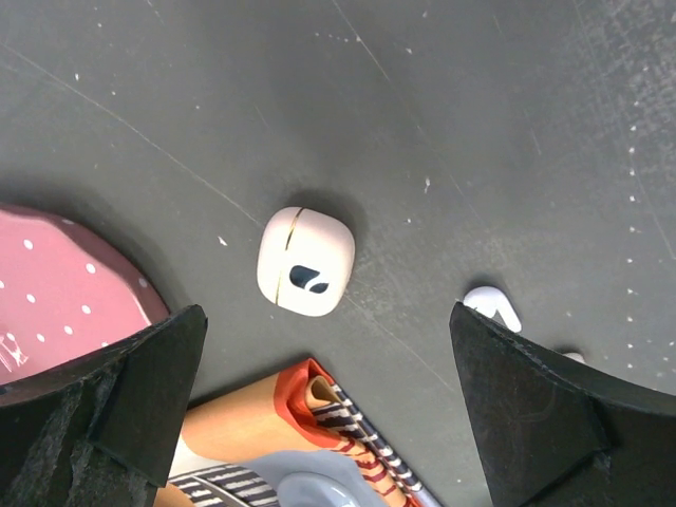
[request] Compute the depth of the surface at column 385, row 475 in camera coordinates. (Unit: cm) Reply in plain English.
[reply] Close to 26.3 centimetres.
[request] Tell me how far it is between the surface at column 638, row 323 and the surface at column 342, row 118. (Unit: cm) Reply in plain English.
[reply] Approximately 16.3 centimetres.
[request] Tell me whether the surface at column 563, row 255 is closer to the camera than the surface at column 134, row 457.
[reply] Nope.
[request] Is the surface at column 358, row 491 more remote from the camera than the surface at column 638, row 323?
[reply] Yep.
[request] What depth does the camera see the surface at column 342, row 118 at, in cm? Reply in plain English.
[reply] 17.9 centimetres from the camera.
[request] Next, the distance between the surface at column 492, row 125 and the surface at column 358, row 491. (Unit: cm) Reply in plain English.
[reply] Straight line: 25.3 centimetres.
[request] Could you estimate how far the surface at column 492, row 125 is from the camera, in cm? Reply in plain English.
[reply] About 16.5 centimetres from the camera.
